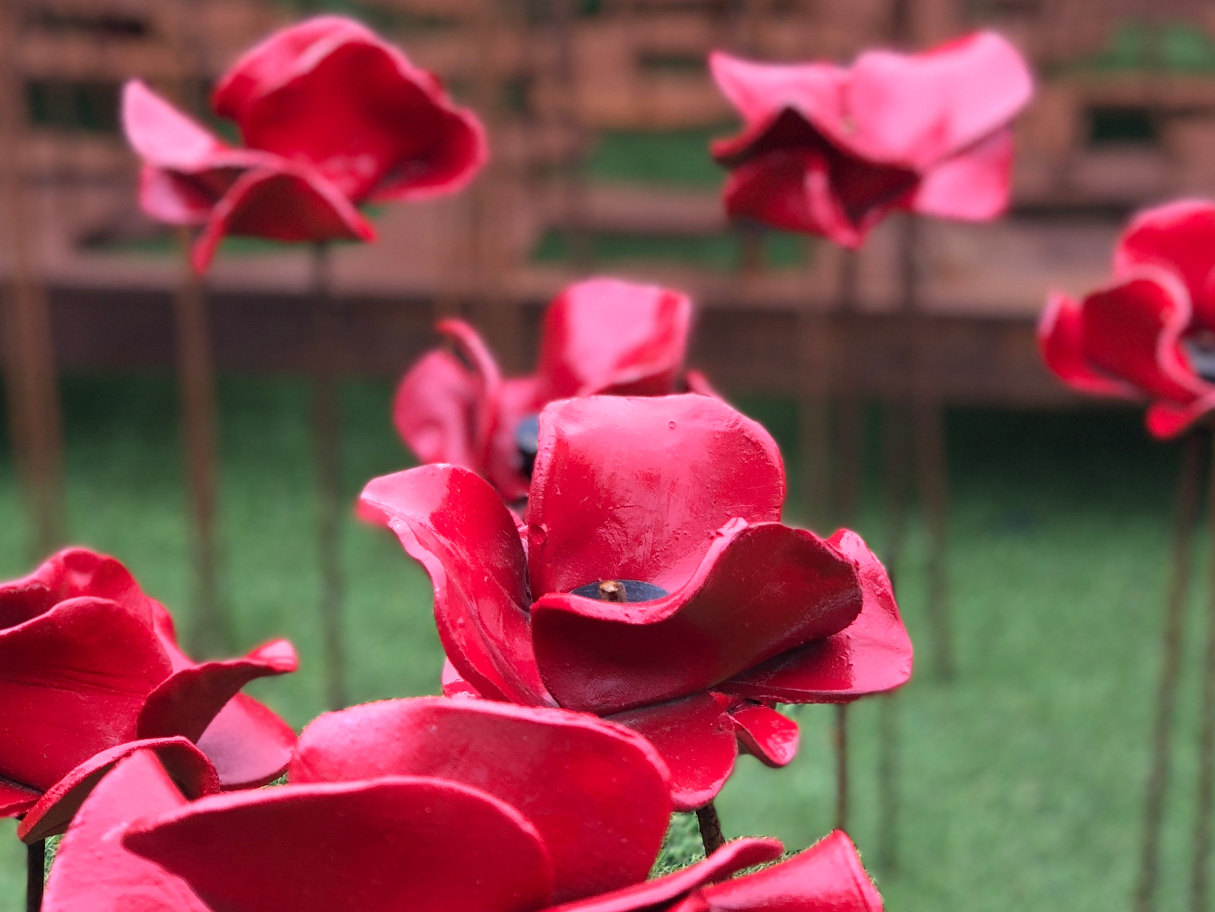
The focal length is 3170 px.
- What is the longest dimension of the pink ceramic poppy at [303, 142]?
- 95 millimetres
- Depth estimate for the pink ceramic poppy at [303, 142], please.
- 893 millimetres
